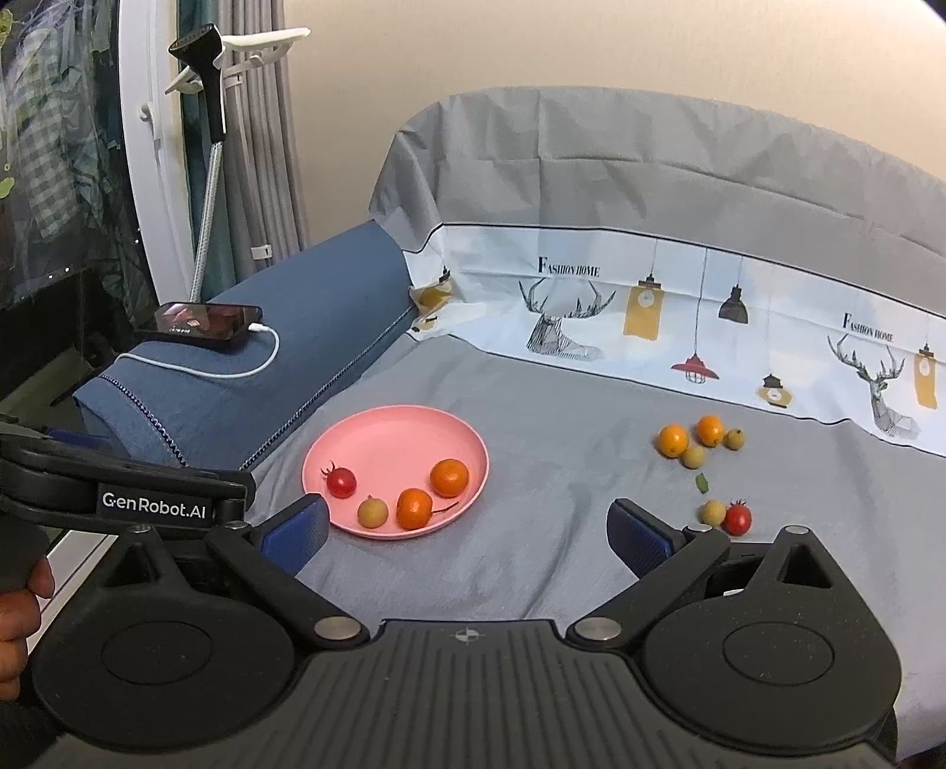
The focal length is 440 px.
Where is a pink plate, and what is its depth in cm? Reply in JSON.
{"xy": [392, 447], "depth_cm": 50.2}
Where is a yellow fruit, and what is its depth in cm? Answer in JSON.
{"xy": [714, 511], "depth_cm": 39.3}
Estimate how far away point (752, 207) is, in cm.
59.6
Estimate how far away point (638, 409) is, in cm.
56.4
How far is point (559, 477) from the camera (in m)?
0.47
